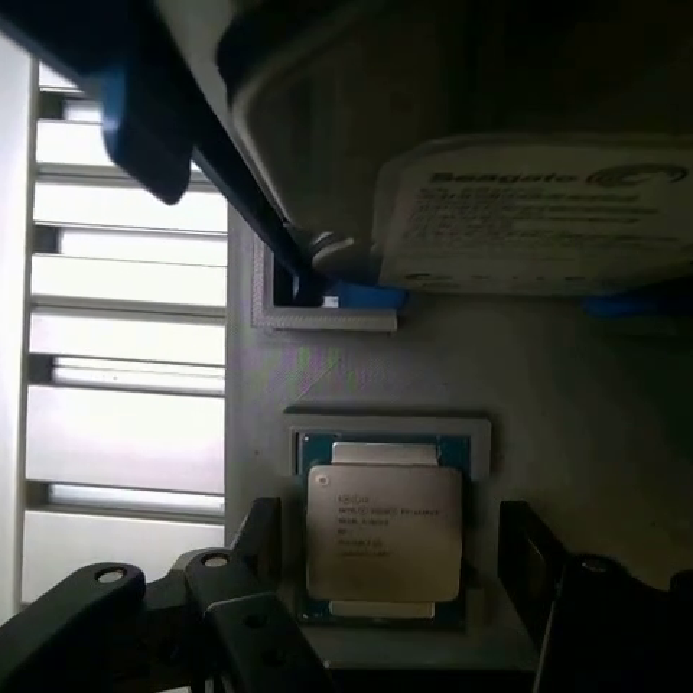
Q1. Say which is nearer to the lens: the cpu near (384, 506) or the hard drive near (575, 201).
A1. The hard drive.

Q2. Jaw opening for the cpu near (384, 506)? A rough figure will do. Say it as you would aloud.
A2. Fifty-five millimetres.

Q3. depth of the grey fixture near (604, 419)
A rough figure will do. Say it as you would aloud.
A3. One hundred sixty-three millimetres.

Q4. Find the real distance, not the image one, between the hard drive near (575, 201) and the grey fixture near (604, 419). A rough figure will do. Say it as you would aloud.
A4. One hundred twenty-two millimetres.

